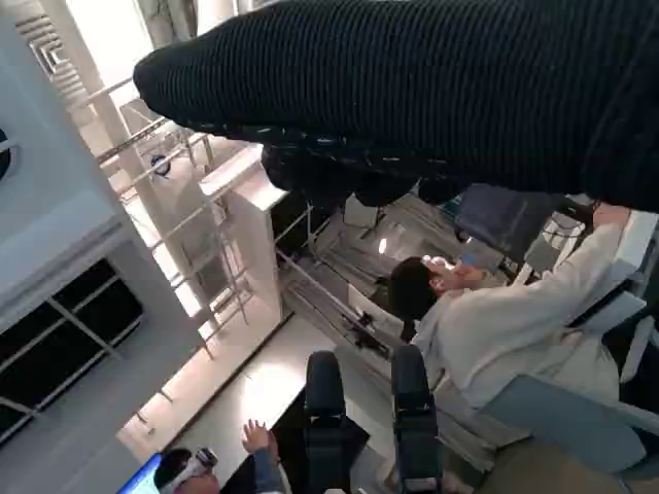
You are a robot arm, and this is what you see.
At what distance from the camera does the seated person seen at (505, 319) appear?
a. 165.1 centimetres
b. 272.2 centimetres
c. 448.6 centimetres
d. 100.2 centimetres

d

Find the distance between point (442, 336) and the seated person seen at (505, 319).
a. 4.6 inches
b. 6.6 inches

b

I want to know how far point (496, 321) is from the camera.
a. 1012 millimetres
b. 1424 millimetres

a

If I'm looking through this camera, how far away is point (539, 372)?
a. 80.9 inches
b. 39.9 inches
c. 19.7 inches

b

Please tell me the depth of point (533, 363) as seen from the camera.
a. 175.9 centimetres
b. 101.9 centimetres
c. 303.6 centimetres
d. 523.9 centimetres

b

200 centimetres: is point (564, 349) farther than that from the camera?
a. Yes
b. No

b

